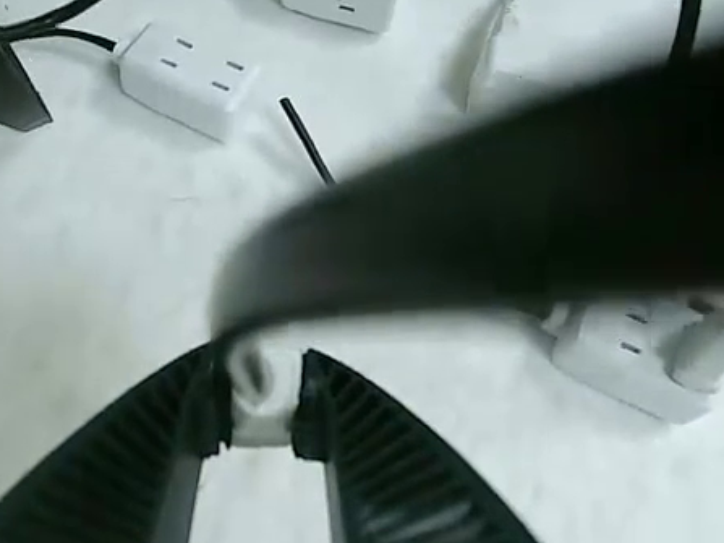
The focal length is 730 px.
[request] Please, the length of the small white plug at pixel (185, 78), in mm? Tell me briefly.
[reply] Judging from the image, the small white plug at pixel (185, 78) is about 51 mm long.
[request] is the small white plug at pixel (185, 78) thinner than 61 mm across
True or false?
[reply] true
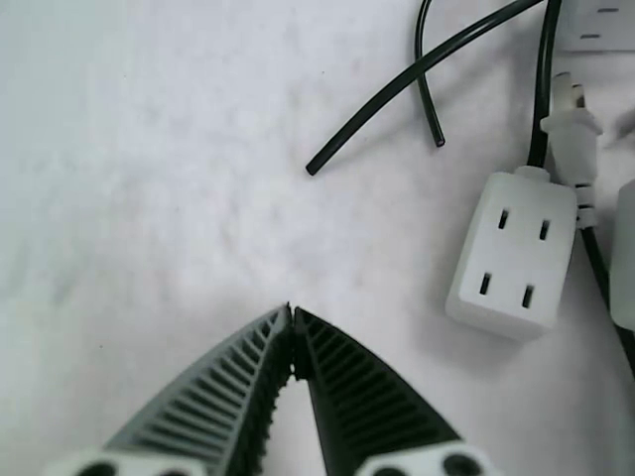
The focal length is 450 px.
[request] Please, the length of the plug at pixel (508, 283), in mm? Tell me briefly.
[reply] Judging from the image, the plug at pixel (508, 283) is about 49 mm long.
